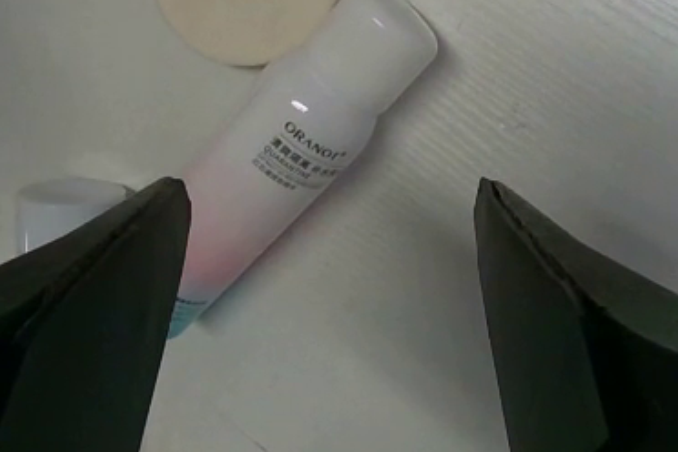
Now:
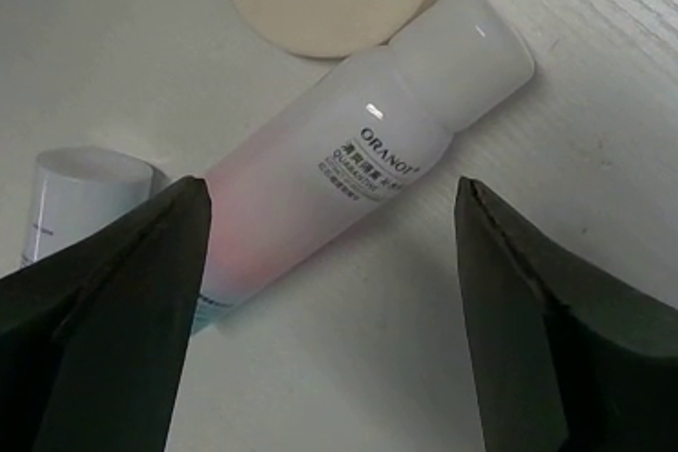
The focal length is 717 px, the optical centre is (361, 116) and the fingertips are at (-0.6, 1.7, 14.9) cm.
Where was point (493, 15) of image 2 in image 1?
[391, 5]
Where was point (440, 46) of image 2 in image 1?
[345, 39]
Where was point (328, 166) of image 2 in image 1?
[261, 161]
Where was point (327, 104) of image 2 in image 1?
[254, 107]
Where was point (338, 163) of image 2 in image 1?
[269, 157]
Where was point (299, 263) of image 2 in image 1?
[260, 255]
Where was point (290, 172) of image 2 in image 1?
[233, 171]
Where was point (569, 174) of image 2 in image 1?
[490, 140]
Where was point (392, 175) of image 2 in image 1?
[321, 162]
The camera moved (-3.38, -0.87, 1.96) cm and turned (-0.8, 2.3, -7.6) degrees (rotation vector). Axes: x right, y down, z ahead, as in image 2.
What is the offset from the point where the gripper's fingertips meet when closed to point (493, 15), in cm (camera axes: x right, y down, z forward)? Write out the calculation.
Same point in image 1: (391, 5)
Lens distortion: small
Corrected for the turn = (391, 5) rotated by (0.8, -2.3, 7.6) degrees = (377, -2)
Disparity in x = 377 - 493 = -116 px
Pixels from centre = 377 - 361 = 16 px
Depth = (focal length · move right - pixels from centre · move ahead) / disparity = (717 · (-3.38) - 16 · 1.96) / (-116) = (-2423.46 - 31.36) / (-116) = -2454.82 / (-116) = 21.2 cm
Right of the camera = (x - centre x) · depth / focal length = (493 - 361) · 21.2 / 717 = 3.9 cm
Down from the camera = (y - centre y) · depth / focal length = (15 - 116) · 21.2 / 717 = -3.0 cm
From the fingertips = (right, down, depth) - fingertips = (3.9, -3.0, 21.2) - (-0.6, 1.7, 14.9) = (4.5, -4.7, 6.3) cm
Is that point where the fingertips would close? no
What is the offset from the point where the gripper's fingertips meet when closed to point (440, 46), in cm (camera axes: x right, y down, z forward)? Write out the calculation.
Same point in image 1: (345, 39)
Lens distortion: small
Corrected for the turn = (345, 39) rotated by (0.8, -2.3, 7.6) degrees = (327, 25)
Disparity in x = 327 - 440 = -113 px
Pixels from centre = 327 - 361 = -34 px
Depth = (focal length · move right - pixels from centre · move ahead) / disparity = (717 · (-3.38) - (-34) · 1.96) / (-113) = (-2423.46 - (-66.64)) / (-113) = -2356.82 / (-113) = 20.9 cm
Right of the camera = (x - centre x) · depth / focal length = (440 - 361) · 20.9 / 717 = 2.3 cm
Down from the camera = (y - centre y) · depth / focal length = (46 - 116) · 20.9 / 717 = -2.0 cm
From the fingertips = (right, down, depth) - fingertips = (2.3, -2.0, 20.9) - (-0.6, 1.7, 14.9) = (2.9, -3.7, 6.0) cm
Is that point where the fingertips would close? no
